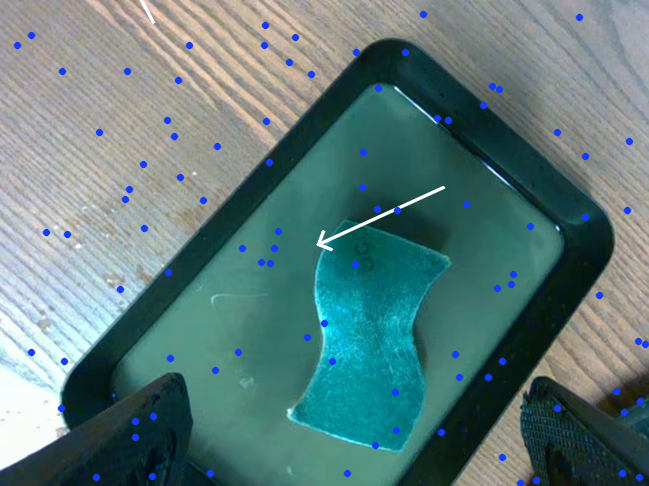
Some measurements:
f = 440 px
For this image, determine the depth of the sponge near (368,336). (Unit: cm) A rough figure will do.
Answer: 24 cm
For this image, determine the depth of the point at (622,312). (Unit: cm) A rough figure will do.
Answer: 28 cm
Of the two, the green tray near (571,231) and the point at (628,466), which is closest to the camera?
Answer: the point at (628,466)
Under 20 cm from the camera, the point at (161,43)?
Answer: no
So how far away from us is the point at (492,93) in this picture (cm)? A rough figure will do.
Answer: 29 cm
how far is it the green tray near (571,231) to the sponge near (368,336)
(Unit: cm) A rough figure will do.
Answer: 15 cm
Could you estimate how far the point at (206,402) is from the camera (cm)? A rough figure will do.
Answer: 26 cm
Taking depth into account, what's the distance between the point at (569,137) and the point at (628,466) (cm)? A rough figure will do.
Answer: 29 cm
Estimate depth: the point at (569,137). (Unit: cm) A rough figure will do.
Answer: 29 cm
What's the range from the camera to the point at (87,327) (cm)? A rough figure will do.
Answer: 26 cm
